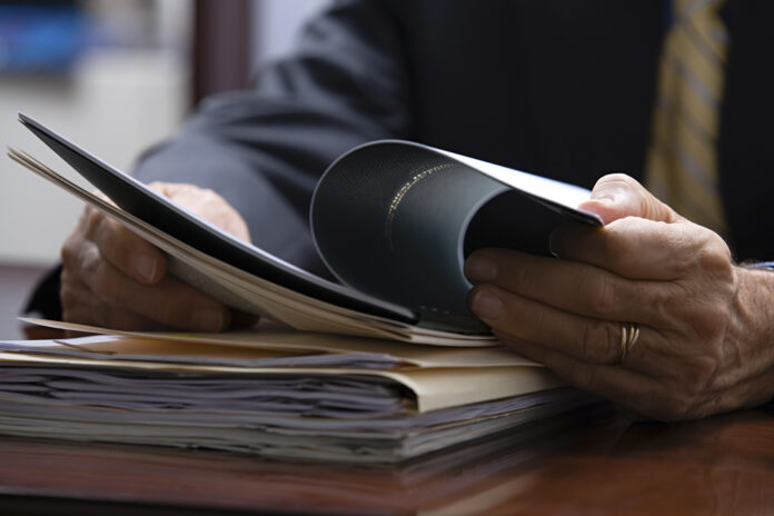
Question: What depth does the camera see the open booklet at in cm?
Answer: Estimated at 65 cm.

